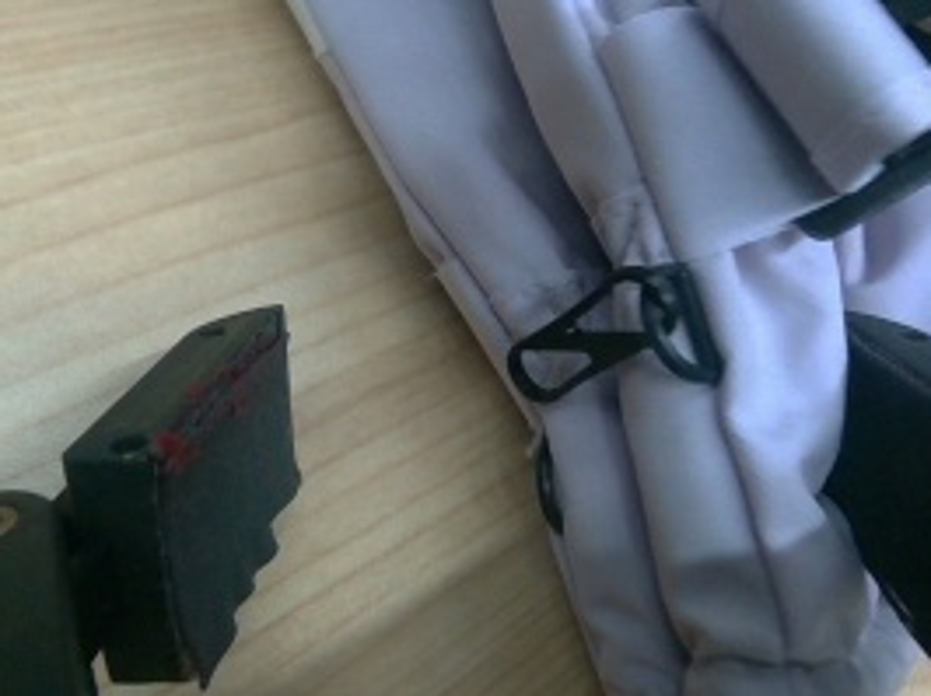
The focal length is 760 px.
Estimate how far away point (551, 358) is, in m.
0.09
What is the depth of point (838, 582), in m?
0.08
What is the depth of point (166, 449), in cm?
6.2
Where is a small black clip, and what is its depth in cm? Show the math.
Location: (666, 288)
Endpoints: (519, 341), (704, 321)
Span in pixels = sqrt((704 - 519)^2 + (341 - 321)^2) = 186 px
True span ≈ 2.2 cm
Depth = focal length * true span / span in pixels = 760 * 2.2 / 186 = 9.0 cm
